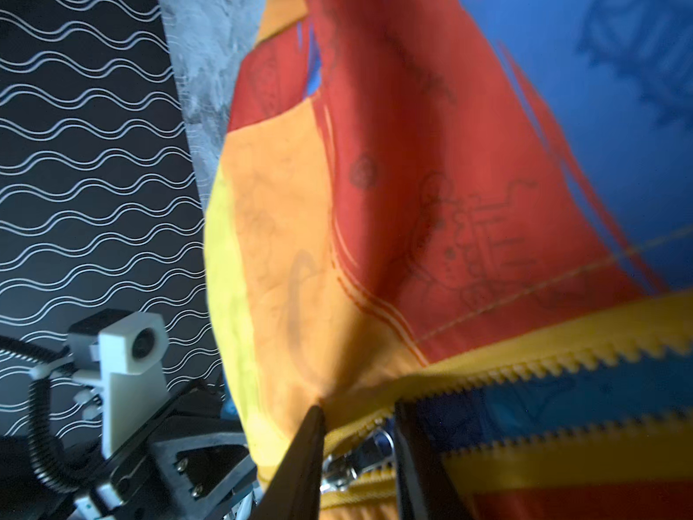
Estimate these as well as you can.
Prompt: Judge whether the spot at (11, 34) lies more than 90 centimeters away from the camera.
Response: No.

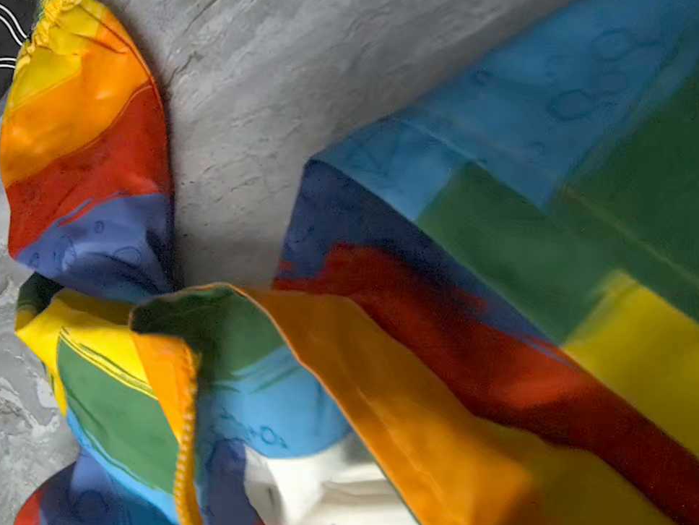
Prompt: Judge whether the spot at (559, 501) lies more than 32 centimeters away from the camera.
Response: No.

